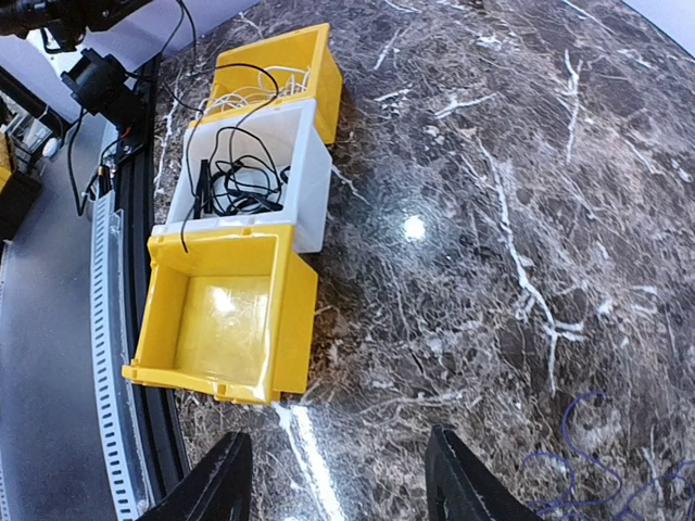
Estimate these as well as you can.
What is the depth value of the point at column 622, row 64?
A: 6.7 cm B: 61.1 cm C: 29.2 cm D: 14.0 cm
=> C
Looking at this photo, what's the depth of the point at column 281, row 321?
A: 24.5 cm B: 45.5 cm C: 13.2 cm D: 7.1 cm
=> A
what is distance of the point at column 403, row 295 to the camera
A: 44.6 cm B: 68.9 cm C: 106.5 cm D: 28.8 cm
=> D
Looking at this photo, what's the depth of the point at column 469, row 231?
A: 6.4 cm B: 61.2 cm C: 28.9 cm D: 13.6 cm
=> C
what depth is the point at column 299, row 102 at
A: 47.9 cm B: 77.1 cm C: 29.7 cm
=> C
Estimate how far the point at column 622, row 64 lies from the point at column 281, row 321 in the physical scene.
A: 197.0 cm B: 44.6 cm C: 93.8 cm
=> B
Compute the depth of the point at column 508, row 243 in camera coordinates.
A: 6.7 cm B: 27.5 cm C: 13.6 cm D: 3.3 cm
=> B
